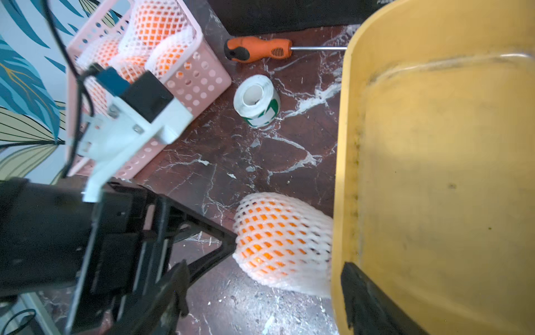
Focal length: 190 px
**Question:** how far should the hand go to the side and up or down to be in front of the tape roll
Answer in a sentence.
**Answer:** Relative to where the gripper currently aims, the tape roll lies 0.3 inches left and 2.0 inches up.

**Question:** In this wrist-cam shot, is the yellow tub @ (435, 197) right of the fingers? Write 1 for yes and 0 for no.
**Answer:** 1

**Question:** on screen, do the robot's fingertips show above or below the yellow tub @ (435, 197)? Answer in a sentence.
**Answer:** In the 2D image, the robot's fingertips are below the yellow tub @ (435, 197).

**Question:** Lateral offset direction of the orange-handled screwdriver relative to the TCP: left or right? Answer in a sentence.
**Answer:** To bring the tool in line with the orange-handled screwdriver, nudge it left.

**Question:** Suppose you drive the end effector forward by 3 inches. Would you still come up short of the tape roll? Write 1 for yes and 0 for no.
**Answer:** 1

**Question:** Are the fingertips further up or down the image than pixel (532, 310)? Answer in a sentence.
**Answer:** In the image, the fingertips appear further up.

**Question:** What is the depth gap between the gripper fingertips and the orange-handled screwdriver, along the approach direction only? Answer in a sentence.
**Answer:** The axial distance from the jaws to the orange-handled screwdriver is 9.1 inches.

